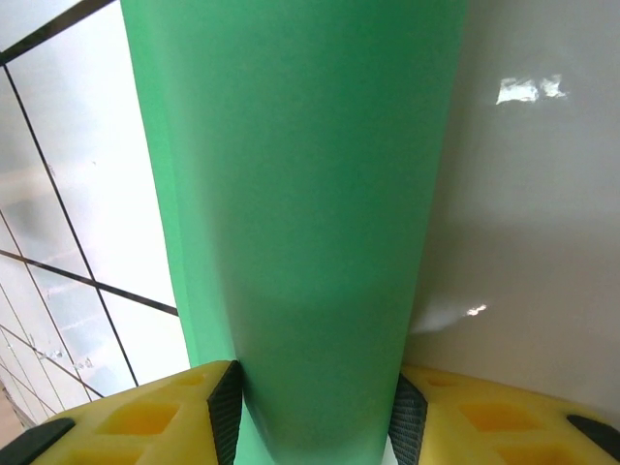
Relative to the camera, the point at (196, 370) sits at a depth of 0.083 meters.
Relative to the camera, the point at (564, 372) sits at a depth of 0.066 meters.
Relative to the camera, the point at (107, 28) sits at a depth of 0.103 meters.
